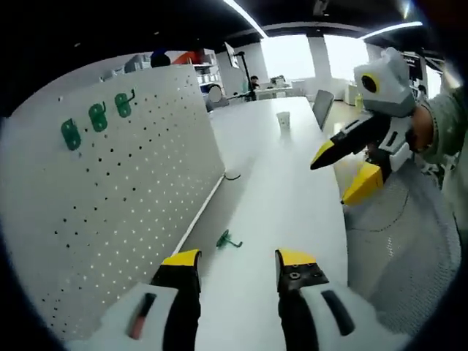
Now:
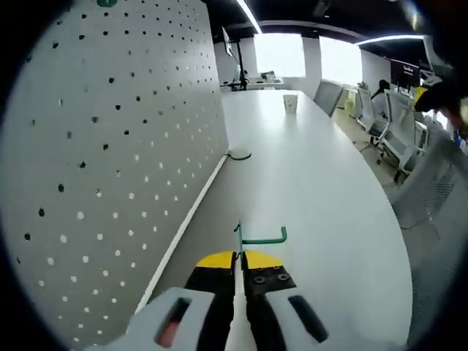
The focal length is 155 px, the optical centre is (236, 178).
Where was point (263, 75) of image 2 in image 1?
[273, 80]
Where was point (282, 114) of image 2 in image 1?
[277, 131]
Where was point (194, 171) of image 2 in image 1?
[198, 192]
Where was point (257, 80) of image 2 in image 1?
[268, 85]
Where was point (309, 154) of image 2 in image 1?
[284, 172]
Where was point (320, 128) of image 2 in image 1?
[305, 144]
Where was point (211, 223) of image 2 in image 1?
[208, 223]
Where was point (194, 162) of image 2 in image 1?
[197, 187]
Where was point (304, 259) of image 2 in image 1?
[254, 245]
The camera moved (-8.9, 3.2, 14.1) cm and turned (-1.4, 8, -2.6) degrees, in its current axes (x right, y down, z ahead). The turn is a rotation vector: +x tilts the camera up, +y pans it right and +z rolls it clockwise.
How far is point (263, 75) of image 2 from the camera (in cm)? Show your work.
In image 1: (273, 80)
Lens distortion: too large to triangulate
Depth ≈ 314.7 cm
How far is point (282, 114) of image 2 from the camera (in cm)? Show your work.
In image 1: (277, 131)
Lens distortion: too large to triangulate
Depth ≈ 61.8 cm
